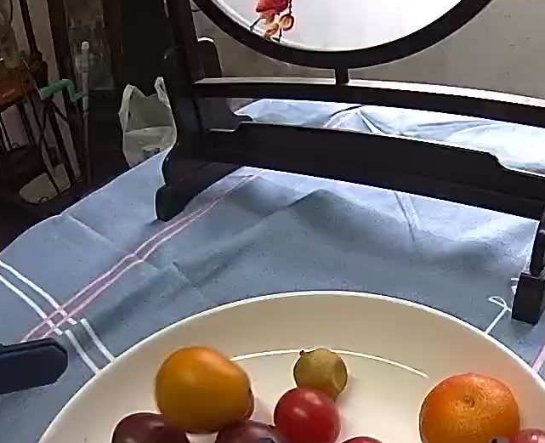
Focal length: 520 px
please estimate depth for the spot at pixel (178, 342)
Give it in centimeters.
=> The spot at pixel (178, 342) sits about 28.0 cm away.
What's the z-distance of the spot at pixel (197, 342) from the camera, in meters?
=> Its depth is about 0.281 m.
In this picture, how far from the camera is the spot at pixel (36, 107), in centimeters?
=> Maybe 242.0 cm.
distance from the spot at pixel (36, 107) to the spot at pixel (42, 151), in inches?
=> About 10.3 in apart.
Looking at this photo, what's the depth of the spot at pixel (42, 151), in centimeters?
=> It's roughly 258.8 cm from the lens.
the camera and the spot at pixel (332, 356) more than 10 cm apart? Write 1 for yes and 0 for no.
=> 1
